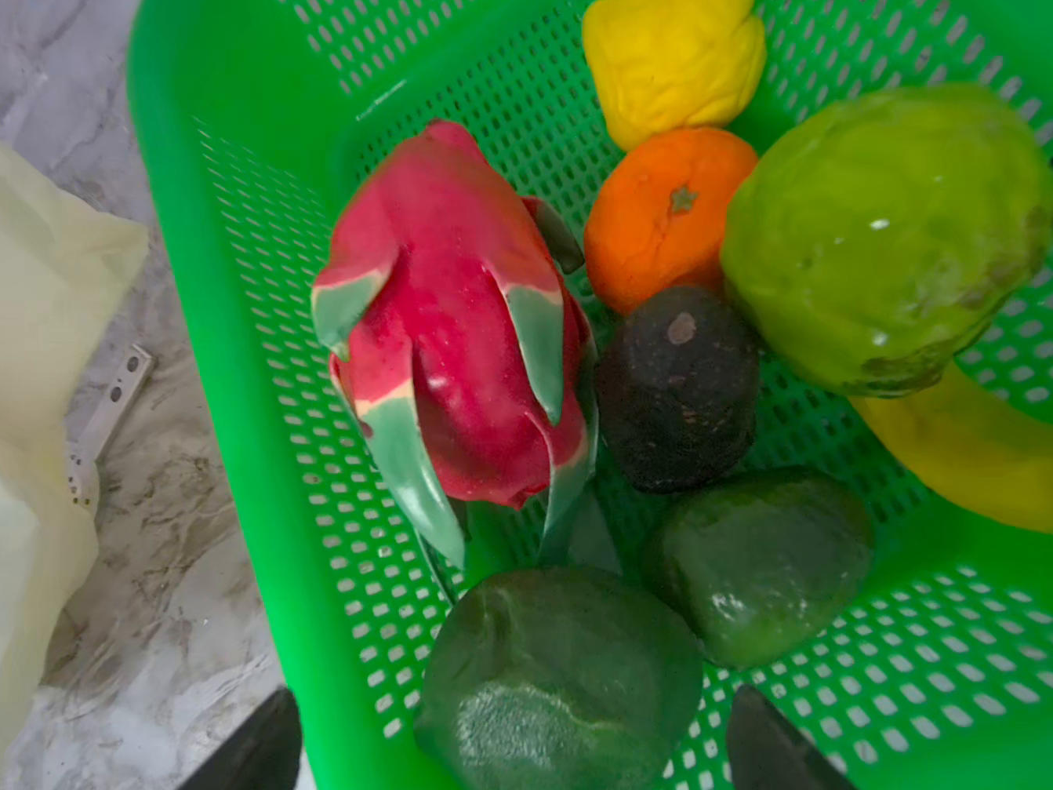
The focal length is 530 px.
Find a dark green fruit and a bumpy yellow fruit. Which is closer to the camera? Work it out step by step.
Dark green fruit: at (564, 669), depth ≈ 13.7 cm
Bumpy yellow fruit: at (675, 41), depth ≈ 18.6 cm
Comparison: 13.7 < 18.6
Closer: dark green fruit
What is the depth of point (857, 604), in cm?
18.2
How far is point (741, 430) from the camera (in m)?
0.16
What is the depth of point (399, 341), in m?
0.16
